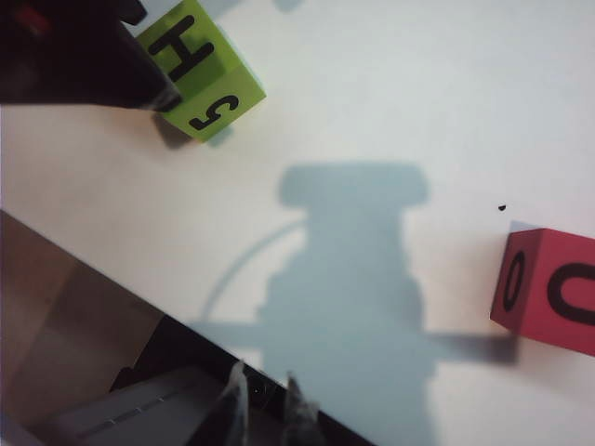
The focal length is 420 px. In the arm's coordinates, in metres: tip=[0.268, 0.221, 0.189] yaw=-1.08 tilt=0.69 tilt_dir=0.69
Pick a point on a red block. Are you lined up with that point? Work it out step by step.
Red block: at (544, 299)
Where the gripper would land if lowered straight down: (335, 318)
Offset right in the image ≈ 0.098 m
Offset up in the image ≈ 0.017 m
Image right, in the arm's axes = (cos(yaw), sin(yaw)) = (cos(-1.08), sin(-1.08)) = (0.471, -0.882)
Image up, in the arm's axes = (-sin(yaw), cos(yaw)) = (0.882, 0.471)
Move = offset right × image right + offset up × image up = 0.098 × (0.471, -0.882) + 0.017 × (0.882, 0.471) = (0.061, -0.078) m
New position = tip + move = (0.268, 0.221) + (0.061, -0.078) = (0.329, 0.143) m
Distance to move = √(0.061² + (-0.078)²) = 0.099 m
Lined up (within 0.02 m)? 0.099 ≥ 0.02, so no
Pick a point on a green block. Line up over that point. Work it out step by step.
Green block: at (184, 42)
Where the gripper would land if lowered straight down: (335, 318)
Offset right in the image ≈ -0.076 m
Offset up in the image ≈ 0.148 m
Image right, in the arm's axes = (cos(yaw), sin(yaw)) = (cos(-1.08), sin(-1.08)) = (0.471, -0.882)
Image up, in the arm's axes = (-sin(yaw), cos(yaw)) = (0.882, 0.471)
Move = offset right × image right + offset up × image up = -0.076 × (0.471, -0.882) + 0.148 × (0.882, 0.471) = (0.095, 0.137) m
New position = tip + move = (0.268, 0.221) + (0.095, 0.137) = (0.363, 0.358) m
Distance to move = √(0.095² + 0.137²) = 0.167 m
Lined up already (within 0.02 m)? 0.167 ≥ 0.02, so no
